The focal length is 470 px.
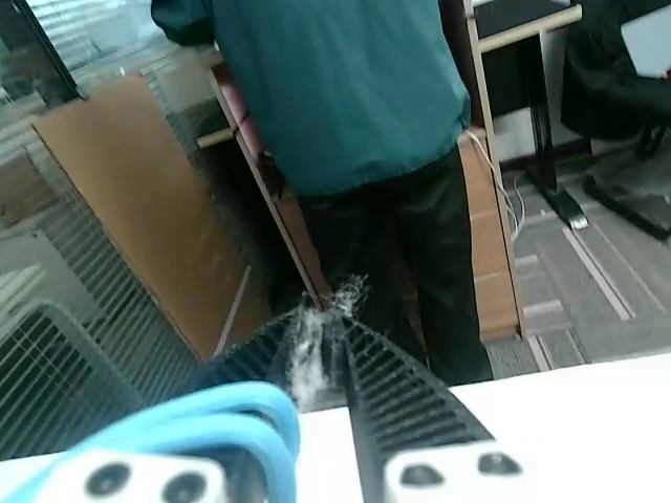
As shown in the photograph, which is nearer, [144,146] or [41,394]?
[41,394]

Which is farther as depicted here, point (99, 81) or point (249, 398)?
point (99, 81)

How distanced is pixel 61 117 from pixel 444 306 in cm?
99.5

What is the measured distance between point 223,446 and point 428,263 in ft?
3.150

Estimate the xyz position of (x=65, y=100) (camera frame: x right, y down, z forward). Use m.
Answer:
(-0.679, -0.368, 1.147)

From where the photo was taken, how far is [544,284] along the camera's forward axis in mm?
1620

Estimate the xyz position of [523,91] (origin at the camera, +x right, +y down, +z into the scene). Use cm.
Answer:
(67.1, -60.6, 179.2)

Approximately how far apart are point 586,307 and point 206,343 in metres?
1.158

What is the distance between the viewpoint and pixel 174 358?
119.2 centimetres

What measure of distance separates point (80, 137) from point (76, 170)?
0.098 m

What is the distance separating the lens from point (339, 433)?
1.132ft

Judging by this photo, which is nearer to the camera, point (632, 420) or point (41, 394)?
point (632, 420)

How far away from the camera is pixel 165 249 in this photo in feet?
4.253

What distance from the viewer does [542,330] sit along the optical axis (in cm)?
147.2

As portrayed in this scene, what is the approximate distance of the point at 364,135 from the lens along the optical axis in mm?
853

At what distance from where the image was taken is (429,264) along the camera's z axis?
102.3 centimetres

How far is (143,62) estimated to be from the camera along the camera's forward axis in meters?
1.532
